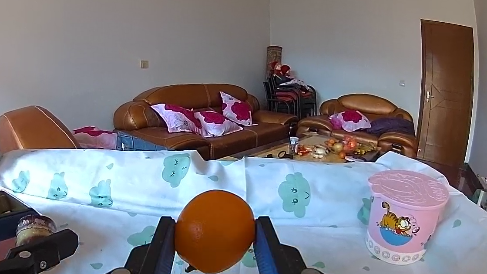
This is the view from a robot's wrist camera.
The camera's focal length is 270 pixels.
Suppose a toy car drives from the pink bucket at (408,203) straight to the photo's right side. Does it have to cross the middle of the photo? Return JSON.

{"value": "no"}

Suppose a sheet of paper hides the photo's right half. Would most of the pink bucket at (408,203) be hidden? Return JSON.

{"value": "yes"}

